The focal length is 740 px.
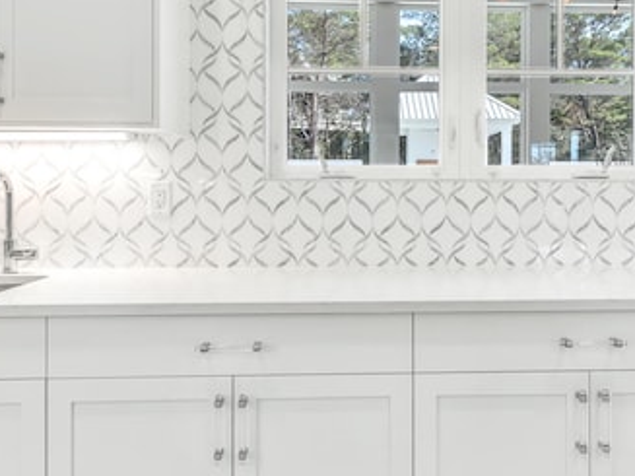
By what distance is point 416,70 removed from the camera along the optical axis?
2.55 m

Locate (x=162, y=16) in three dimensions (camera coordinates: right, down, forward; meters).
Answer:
(-0.43, -0.62, 2.09)

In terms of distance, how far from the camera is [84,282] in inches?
87.6

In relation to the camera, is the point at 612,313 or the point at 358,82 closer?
the point at 612,313

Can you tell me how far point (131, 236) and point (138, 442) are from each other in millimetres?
823

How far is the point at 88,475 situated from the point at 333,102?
1.41 m

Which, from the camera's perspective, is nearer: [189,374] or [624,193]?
[189,374]

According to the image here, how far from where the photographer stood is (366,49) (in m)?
2.57

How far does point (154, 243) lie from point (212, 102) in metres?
0.51

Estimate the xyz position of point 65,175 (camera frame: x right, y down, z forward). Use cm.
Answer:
(-83, -21, 250)

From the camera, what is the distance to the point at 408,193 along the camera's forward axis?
8.14 ft

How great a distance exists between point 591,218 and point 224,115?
129 centimetres

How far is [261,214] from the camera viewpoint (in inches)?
98.1

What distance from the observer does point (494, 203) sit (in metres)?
2.46

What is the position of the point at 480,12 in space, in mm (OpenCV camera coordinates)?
(574, -792, 2513)

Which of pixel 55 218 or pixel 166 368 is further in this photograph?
pixel 55 218

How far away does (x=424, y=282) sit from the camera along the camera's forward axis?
2.14 m

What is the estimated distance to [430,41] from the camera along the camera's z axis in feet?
8.38

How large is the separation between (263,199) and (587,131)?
1179mm

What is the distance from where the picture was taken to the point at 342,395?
1.86 meters

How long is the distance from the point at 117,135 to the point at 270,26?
652 mm
